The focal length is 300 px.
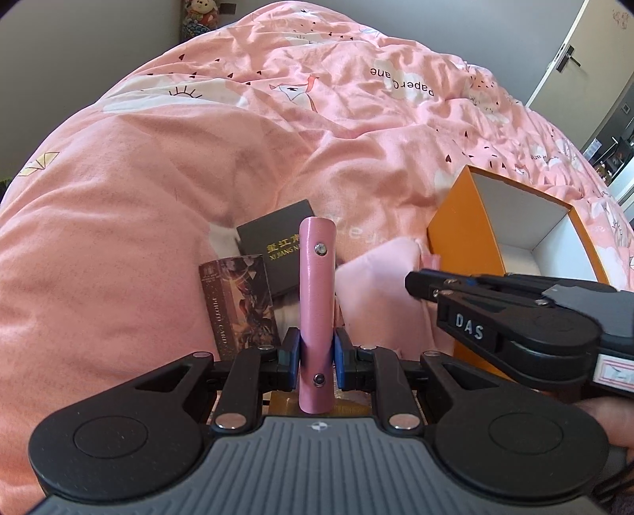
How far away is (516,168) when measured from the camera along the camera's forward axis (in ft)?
1.706

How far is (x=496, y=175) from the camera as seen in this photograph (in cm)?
28.8

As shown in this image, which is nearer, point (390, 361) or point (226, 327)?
point (390, 361)

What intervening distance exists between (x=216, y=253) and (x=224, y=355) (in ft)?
0.271

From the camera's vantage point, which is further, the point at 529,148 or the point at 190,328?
the point at 529,148

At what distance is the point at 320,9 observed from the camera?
85.1cm

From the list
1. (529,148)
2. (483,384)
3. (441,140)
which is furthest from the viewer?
(529,148)

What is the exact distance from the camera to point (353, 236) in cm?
30.1

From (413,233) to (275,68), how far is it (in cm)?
42.2

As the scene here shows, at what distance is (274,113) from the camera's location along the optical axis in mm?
346

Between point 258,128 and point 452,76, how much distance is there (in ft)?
2.056

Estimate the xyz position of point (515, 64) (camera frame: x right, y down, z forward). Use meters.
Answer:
(1.354, -1.369, 1.334)

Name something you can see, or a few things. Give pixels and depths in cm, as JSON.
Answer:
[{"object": "bed", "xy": [119, 238], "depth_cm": 14.6}, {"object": "pink card holder", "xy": [316, 293], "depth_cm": 13.8}]

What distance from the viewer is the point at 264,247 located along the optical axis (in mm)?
263

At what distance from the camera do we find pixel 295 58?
501 millimetres

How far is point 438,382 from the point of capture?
7.6 centimetres

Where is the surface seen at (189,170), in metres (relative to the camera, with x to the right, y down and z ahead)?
(-0.116, -0.084, 0.238)

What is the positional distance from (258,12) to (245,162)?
2.743 feet
